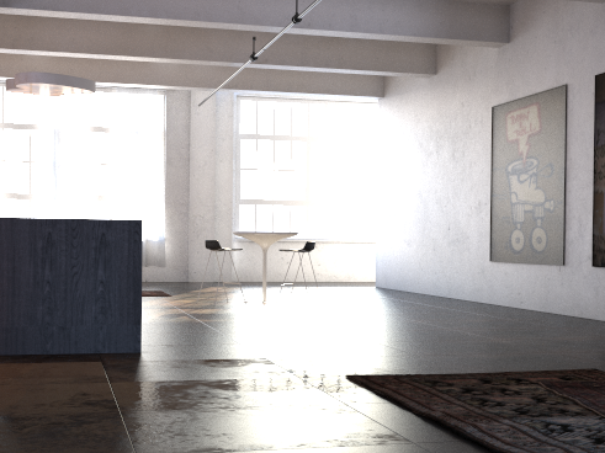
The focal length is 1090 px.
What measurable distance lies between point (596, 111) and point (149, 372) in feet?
22.6

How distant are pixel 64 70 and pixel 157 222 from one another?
4.02 meters

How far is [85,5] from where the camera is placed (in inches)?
516

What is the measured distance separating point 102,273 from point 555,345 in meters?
3.61

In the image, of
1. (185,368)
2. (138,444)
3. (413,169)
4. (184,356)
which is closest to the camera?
(138,444)

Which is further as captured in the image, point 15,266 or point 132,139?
point 132,139

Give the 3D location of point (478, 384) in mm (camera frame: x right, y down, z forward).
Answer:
(998, 897, 6100)

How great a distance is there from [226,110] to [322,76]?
305 cm

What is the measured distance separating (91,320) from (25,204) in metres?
13.9

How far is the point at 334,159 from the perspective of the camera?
22791 millimetres

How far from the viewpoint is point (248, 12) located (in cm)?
1352

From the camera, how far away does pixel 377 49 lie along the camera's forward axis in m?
16.9

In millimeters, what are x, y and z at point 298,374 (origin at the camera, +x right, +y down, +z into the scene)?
(-20, 911, 6692)

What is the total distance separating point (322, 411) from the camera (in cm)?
523

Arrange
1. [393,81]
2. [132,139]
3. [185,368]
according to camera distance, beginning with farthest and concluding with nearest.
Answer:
[132,139] → [393,81] → [185,368]

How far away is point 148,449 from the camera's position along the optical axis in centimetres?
428

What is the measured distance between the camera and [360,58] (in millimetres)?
16811

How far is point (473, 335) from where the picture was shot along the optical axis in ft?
31.6

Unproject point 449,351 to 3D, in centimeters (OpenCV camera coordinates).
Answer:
(111, 95, 817)

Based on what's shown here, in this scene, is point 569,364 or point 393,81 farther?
point 393,81

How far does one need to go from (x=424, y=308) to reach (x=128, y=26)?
6.12 metres

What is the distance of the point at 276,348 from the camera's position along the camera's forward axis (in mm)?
8313
